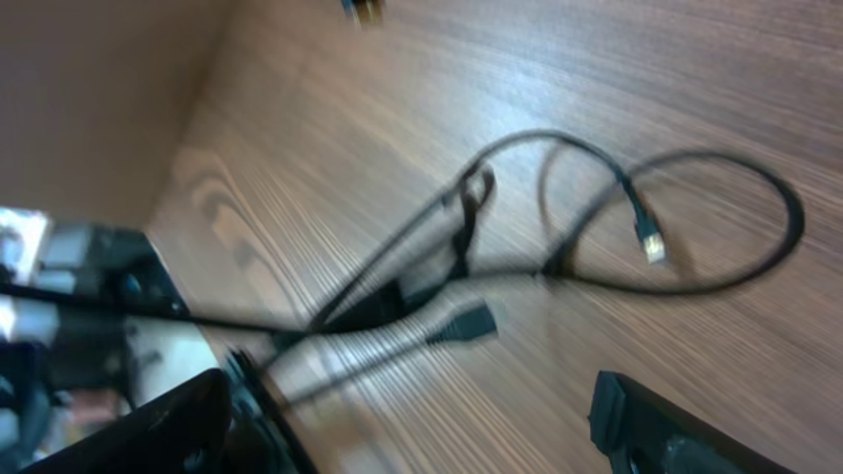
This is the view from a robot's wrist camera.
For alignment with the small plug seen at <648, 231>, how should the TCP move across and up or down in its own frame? Right: 17.0cm / down: 5.6cm
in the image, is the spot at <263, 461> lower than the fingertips Yes
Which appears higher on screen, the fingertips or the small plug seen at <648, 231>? The small plug seen at <648, 231>
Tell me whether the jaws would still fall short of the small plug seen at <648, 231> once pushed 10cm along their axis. Yes
